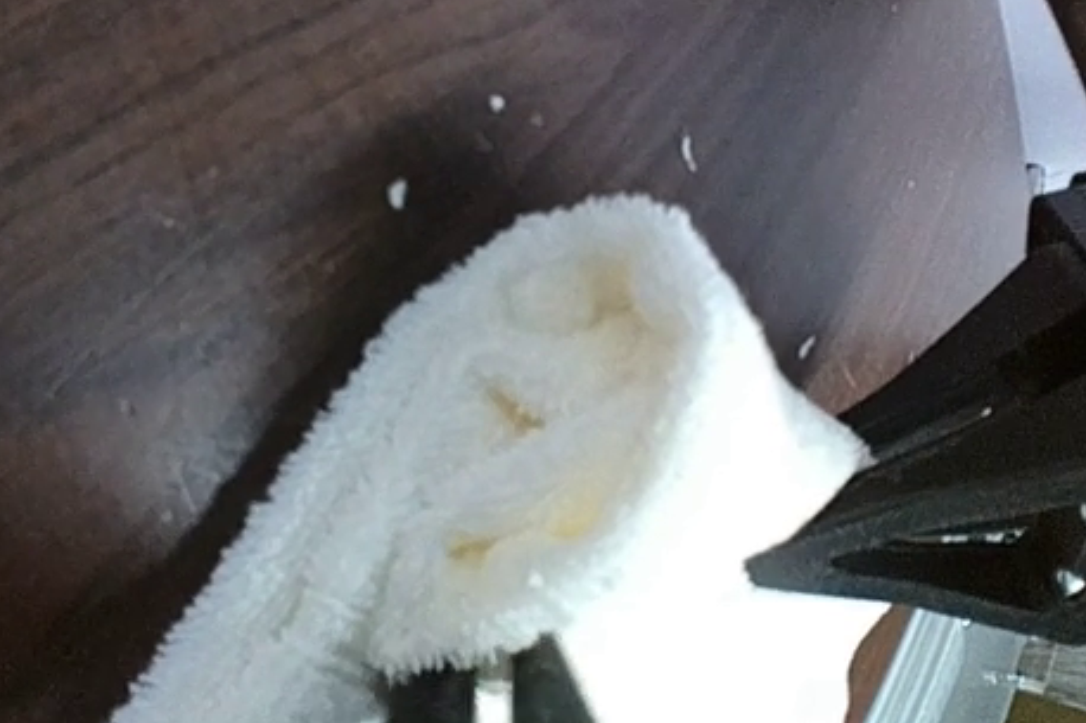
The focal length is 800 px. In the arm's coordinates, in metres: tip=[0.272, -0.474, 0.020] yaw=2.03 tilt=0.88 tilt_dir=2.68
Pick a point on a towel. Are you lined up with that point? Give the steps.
Towel: at (563, 449)
Where the gripper would land if lowered straight down: (438, 634)
Error right in the picture ≈ -0.006 m, after correcting for the viewing angle (in raw pixels, the point is right of the landing spot)
Error up in the picture ≈ 0.031 m
Picture right, in the arm's axes = (cos(yaw), sin(yaw)) = (cos(2.03), sin(2.03)) = (-0.443, 0.896)
Picture up, in the arm's axes = (-sin(yaw), cos(yaw)) = (-0.896, -0.443)
Move = error right × picture right + error up × picture up = -0.006 × (-0.443, 0.896) + 0.031 × (-0.896, -0.443) = (-0.025, -0.019) m
Goal = tip + move = (0.272, -0.474) + (-0.025, -0.019) = (0.247, -0.493) m
Distance to move = √((-0.025)² + (-0.019)²) = 0.031 m
Lined up (within 0.02 m)? 0.031 ≥ 0.02, so no
